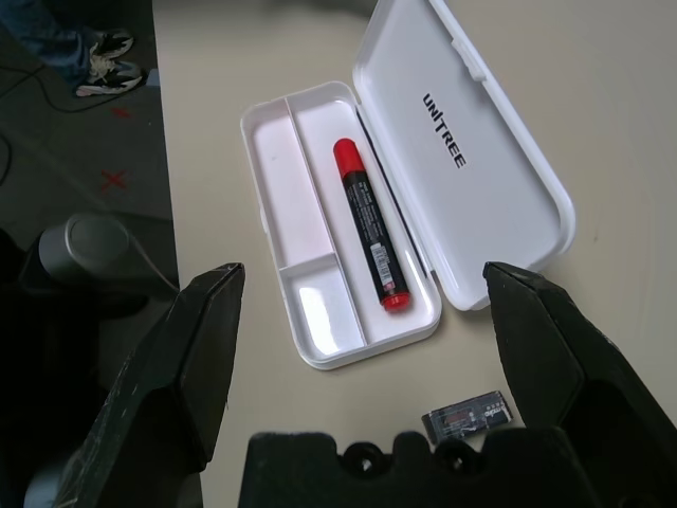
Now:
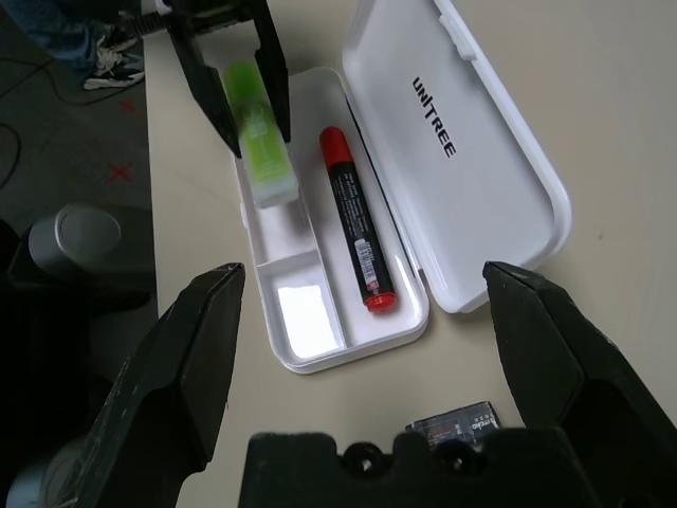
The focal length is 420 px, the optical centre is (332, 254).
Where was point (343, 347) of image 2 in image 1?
[362, 344]
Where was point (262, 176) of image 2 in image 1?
moved
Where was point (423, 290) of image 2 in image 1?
[436, 290]
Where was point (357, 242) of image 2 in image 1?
[373, 247]
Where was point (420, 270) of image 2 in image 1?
[432, 271]
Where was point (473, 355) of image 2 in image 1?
[482, 349]
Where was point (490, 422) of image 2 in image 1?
[501, 410]
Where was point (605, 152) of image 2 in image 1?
[598, 163]
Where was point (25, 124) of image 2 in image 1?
[16, 131]
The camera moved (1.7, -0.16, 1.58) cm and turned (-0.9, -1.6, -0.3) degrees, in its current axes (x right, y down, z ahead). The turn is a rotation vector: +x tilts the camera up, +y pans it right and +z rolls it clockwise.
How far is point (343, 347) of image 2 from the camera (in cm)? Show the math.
Same point in image 1: (362, 344)
Lens distortion: small
Without the rotation = (362, 344) rotated by (0.9, 1.6, 0.3) degrees = (373, 338)
Parallax in x = 373 - 343 = 30 px
Pixels from centre = 373 - 332 = 41 px
Depth = (focal length · move right - pixels from centre · move ahead) / parallax = (420 · 1.7 - 41 · 1.58) / 30 = (714 - 64.78) / 30 = 649.22 / 30 = 21.6 cm
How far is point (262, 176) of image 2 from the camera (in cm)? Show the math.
Same point in image 1: it moved, so can't triangulate
Depth ≈ 21.8 cm
